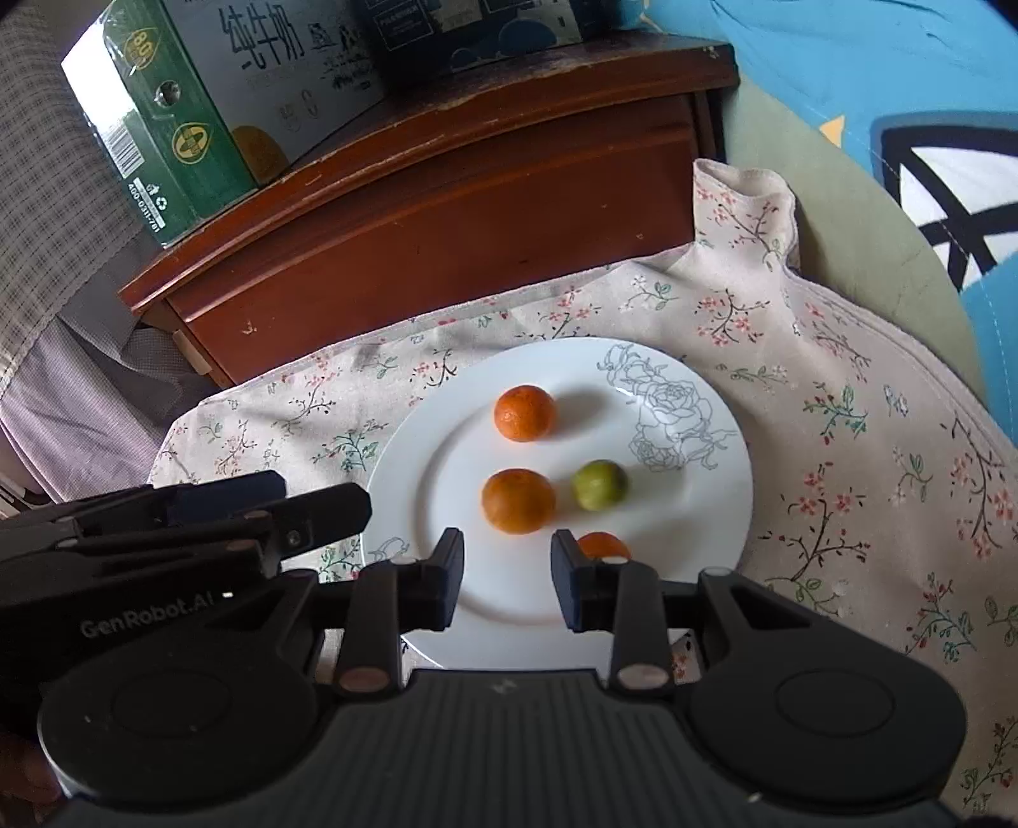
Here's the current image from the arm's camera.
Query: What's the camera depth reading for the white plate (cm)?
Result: The white plate sits about 20.7 centimeters away.
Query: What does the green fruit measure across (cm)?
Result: Something like 2.6 centimeters.
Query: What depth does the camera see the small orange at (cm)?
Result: Looks like 18.7 centimeters.
